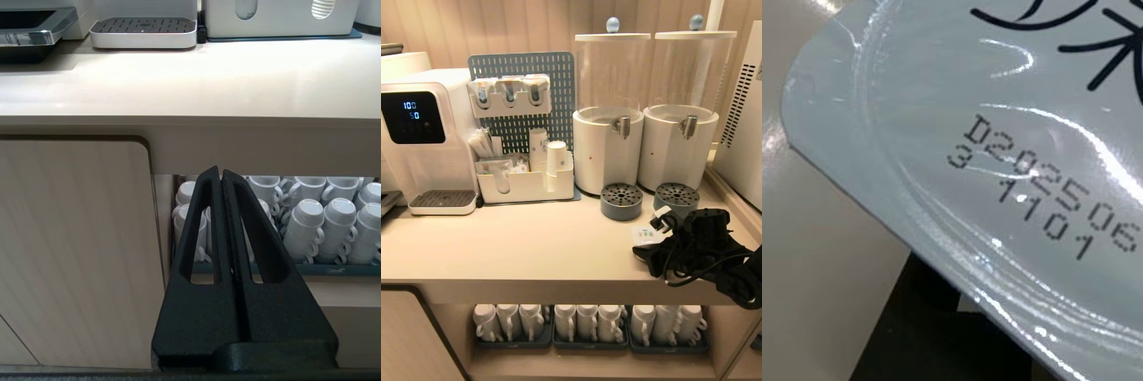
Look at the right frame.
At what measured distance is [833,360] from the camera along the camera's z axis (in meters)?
0.132

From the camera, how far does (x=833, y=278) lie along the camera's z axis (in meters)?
0.137

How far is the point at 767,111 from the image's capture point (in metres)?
0.151

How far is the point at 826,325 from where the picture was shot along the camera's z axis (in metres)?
0.134

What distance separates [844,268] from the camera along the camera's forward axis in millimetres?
137

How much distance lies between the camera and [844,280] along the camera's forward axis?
137 mm

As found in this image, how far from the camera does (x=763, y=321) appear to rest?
0.446 feet

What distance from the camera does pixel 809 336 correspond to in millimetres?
134

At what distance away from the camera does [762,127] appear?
15.0 cm
